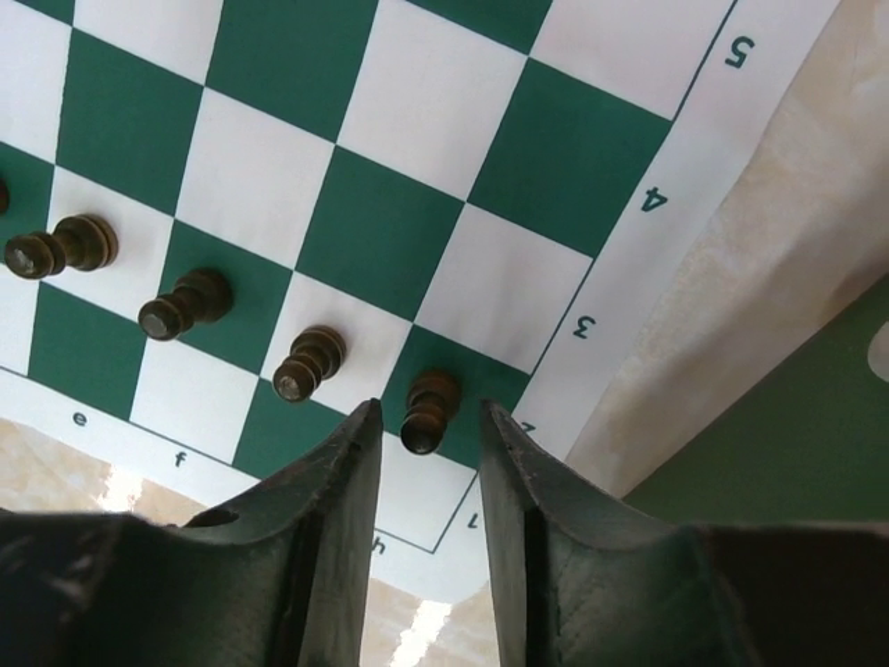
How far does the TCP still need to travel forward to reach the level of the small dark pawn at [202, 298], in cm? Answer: About 2.4 cm
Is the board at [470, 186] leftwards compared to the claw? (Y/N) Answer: N
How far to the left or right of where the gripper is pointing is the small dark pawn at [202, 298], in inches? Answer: Left 2.5 in
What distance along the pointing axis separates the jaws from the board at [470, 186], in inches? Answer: About 1.6 in
